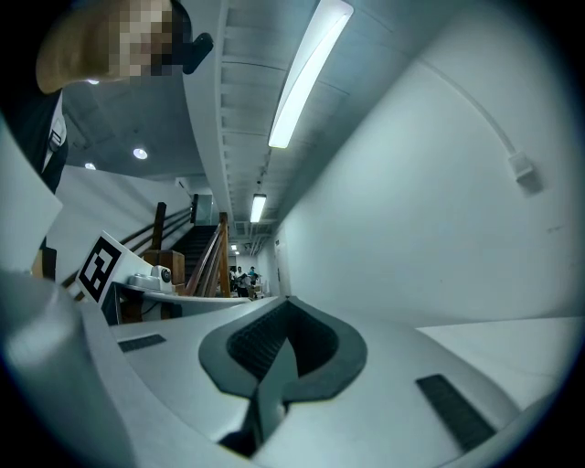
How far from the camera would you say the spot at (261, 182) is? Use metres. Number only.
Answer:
2.488
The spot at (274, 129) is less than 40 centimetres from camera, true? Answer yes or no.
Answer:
no
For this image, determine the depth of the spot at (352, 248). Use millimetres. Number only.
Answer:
1281
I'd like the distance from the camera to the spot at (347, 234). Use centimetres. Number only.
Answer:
134.1
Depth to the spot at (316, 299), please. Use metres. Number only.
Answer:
1.870
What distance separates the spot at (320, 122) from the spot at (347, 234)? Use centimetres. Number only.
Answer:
136.4
